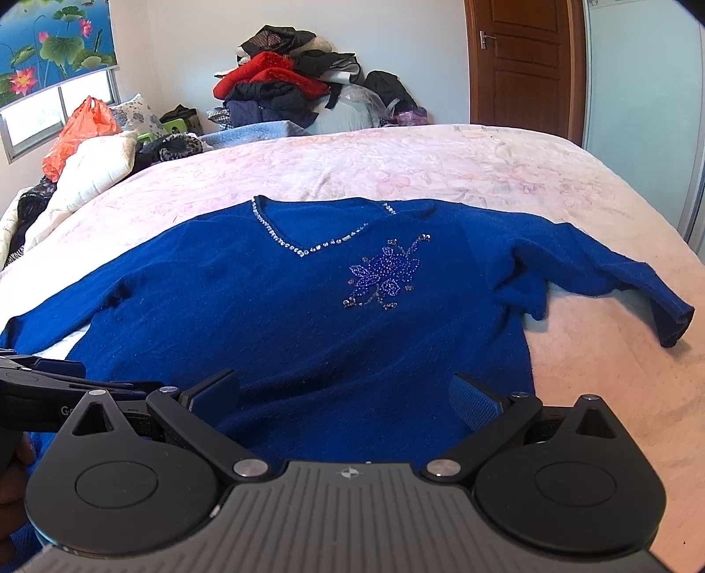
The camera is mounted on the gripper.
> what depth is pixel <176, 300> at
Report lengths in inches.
11.6 inches
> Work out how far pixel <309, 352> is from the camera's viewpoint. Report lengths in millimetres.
227 millimetres
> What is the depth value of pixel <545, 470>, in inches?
2.0 inches
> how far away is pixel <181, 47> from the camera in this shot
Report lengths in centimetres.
199.9 centimetres
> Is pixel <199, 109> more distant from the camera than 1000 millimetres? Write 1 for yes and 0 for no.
1
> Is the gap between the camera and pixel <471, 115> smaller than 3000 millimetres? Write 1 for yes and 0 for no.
1
